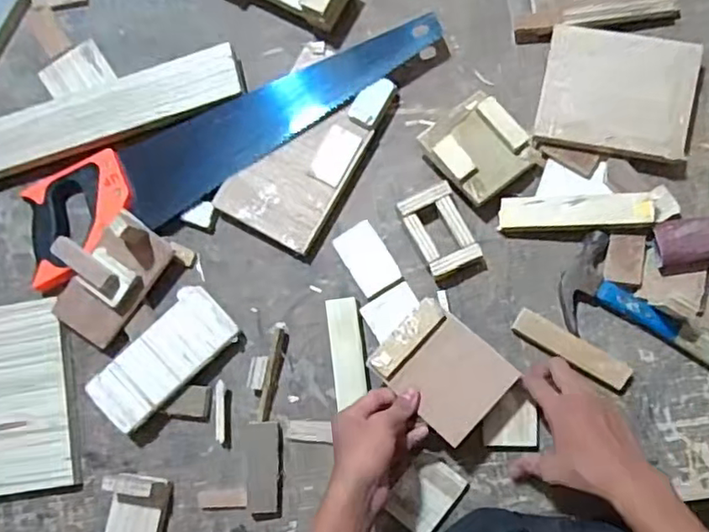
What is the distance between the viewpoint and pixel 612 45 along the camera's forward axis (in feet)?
2.234

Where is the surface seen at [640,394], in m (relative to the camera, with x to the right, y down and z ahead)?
(0.308, 0.139, 0.616)

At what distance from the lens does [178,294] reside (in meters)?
0.689

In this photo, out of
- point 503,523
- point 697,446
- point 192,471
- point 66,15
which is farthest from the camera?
point 66,15

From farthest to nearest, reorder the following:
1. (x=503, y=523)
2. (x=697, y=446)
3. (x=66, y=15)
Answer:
(x=66, y=15), (x=697, y=446), (x=503, y=523)

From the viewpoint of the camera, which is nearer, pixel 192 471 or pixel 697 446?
pixel 697 446

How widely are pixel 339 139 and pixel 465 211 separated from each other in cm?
16.2

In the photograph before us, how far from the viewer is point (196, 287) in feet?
2.264

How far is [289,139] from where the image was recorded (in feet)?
2.350

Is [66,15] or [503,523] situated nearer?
[503,523]

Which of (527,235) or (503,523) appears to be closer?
(503,523)

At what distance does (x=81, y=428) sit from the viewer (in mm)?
690

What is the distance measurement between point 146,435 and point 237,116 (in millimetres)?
378

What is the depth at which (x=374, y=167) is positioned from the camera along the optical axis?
0.702 m

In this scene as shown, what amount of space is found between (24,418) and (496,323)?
0.542 metres

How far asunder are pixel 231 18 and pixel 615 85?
0.452 meters

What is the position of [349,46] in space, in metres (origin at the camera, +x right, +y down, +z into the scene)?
(-0.002, -0.252, 0.746)

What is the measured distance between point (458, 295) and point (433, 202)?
0.105m

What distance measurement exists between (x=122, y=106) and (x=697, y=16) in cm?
66.7

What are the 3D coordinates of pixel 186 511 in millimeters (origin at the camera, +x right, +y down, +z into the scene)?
(-186, 275, 662)

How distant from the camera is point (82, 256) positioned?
26.04 inches

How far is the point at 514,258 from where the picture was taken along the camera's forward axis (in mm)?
666

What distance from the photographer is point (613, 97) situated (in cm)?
66.7
